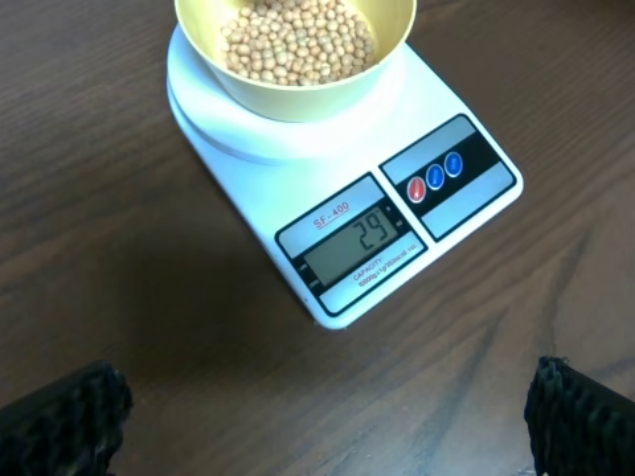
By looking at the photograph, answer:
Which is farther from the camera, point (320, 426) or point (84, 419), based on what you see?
point (320, 426)

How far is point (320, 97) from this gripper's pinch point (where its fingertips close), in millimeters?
146

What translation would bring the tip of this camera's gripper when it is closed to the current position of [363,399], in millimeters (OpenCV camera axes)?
(22, 52, 130)

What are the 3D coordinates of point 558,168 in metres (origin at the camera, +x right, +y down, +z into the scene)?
(0.158, -0.045, 0.275)

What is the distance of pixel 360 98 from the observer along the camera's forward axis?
0.229 metres

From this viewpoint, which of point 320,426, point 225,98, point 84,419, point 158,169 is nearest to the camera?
point 84,419

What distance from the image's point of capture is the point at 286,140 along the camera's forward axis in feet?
0.783

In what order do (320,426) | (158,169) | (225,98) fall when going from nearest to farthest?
(320,426) → (225,98) → (158,169)

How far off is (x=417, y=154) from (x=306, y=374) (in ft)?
0.461

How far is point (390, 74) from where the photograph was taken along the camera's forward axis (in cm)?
25.5

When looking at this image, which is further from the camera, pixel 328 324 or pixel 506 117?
pixel 506 117

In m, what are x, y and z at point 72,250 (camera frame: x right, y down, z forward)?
(-0.141, 0.007, 0.250)

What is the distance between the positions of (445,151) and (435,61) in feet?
0.291

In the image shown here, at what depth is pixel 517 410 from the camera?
0.225 meters

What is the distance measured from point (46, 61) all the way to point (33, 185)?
0.095m

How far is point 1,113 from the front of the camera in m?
0.281

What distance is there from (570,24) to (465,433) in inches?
11.98

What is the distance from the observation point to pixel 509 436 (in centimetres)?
22.0

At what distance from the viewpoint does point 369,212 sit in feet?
0.790

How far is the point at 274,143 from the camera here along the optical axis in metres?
0.238

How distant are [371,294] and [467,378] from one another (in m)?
0.070

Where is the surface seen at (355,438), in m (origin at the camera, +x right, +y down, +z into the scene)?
(0.019, 0.103, 0.219)

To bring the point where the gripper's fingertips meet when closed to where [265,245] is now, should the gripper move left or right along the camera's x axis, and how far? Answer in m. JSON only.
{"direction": "left", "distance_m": 0.030}

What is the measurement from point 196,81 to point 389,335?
7.12 inches

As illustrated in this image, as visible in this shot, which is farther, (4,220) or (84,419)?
(4,220)

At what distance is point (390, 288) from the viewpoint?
23.1cm

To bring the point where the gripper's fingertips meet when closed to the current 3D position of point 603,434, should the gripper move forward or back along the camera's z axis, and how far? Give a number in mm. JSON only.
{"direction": "back", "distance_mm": 22}
